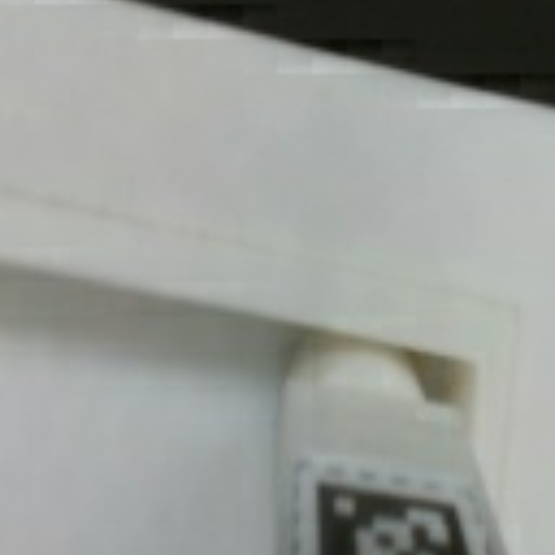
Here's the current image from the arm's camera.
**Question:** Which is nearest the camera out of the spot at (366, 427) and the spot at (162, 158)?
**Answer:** The spot at (366, 427)

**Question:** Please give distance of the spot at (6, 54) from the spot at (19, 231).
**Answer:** 1.7 centimeters

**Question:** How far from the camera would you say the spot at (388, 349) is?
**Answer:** 12.9 centimeters

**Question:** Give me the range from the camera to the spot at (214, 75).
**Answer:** 11.9 centimeters

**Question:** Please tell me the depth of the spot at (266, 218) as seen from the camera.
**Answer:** 12.2 centimeters

